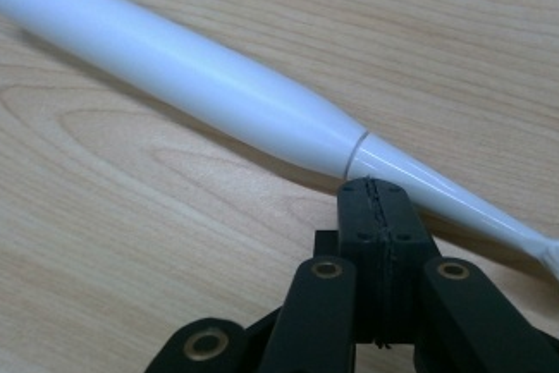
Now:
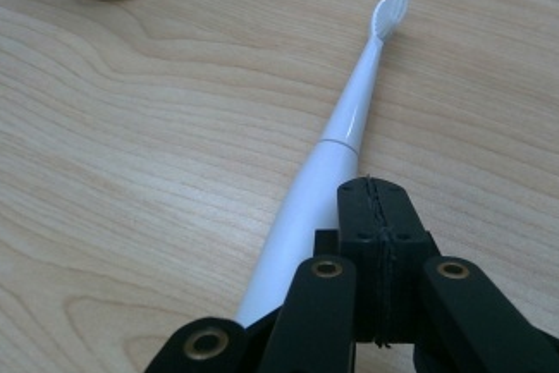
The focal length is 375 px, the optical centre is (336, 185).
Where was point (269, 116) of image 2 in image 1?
out of view
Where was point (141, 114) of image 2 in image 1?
out of view
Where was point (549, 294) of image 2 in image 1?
[441, 50]
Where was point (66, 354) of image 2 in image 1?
[4, 131]
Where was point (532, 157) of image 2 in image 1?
out of view
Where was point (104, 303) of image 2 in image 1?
[36, 89]
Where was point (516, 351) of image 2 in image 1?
on the gripper
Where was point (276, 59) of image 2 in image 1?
out of view
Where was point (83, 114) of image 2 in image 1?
out of view
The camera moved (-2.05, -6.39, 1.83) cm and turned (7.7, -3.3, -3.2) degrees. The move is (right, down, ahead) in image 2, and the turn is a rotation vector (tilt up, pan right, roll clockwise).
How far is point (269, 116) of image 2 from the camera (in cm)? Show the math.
Match in image 1: out of view, so can't triangulate
Depth by eye ≈ 15.9 cm
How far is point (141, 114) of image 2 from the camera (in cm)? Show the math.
Match in image 1: out of view, so can't triangulate
Depth by eye ≈ 16.5 cm
